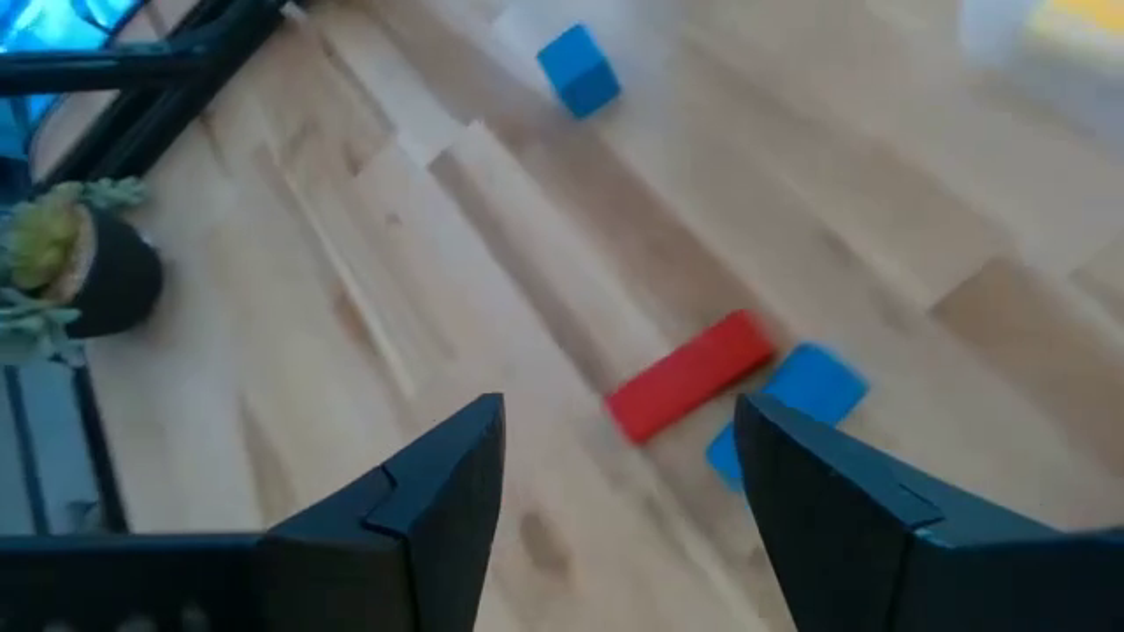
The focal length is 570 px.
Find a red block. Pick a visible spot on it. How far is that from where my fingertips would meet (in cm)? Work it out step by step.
Where the fingertips would meet: at (625, 415), depth ≈ 10.9 cm
Red block: at (727, 350), depth ≈ 24.6 cm
Forward = object depth - fingertip depth = 24.6 - 10.9 = 13.7 cm
Right of the fingertips ≈ 5.8 cm
Down from the fingertips ≈ -0.5 cm
Distance = √(forward² + right² + down²) = √(13.7² + 5.8² + (-0.5)²) = 14.9 cm
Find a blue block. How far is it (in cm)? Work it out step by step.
Location: (575, 64)
Opposite edges: (559, 39), (599, 107)
Size in the image = √((599 - 559)² + (107 - 39)²) = 79 px
Real size ≈ 4.1 cm
Depth = focal length · real size / size in the image = 570 · 4.1 / 79 = 29.6 cm
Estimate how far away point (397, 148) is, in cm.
37.1
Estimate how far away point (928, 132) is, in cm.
24.8
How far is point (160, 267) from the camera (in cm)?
43.2
